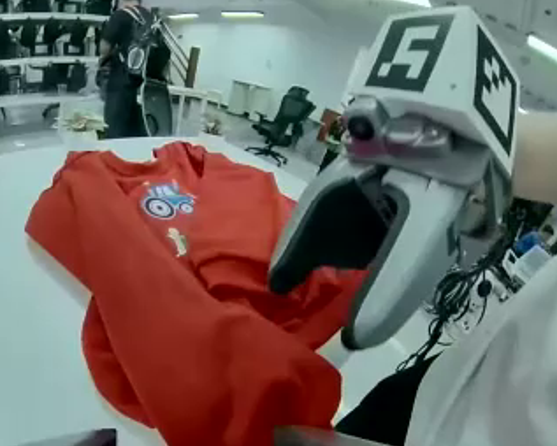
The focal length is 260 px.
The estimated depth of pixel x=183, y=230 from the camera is 27 cm.
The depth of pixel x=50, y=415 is 8 cm.
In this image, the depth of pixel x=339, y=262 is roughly 21 cm.
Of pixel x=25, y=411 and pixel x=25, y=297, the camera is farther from pixel x=25, y=297.
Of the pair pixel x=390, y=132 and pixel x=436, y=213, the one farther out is pixel x=390, y=132.
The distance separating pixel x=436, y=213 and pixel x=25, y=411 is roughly 25 cm.
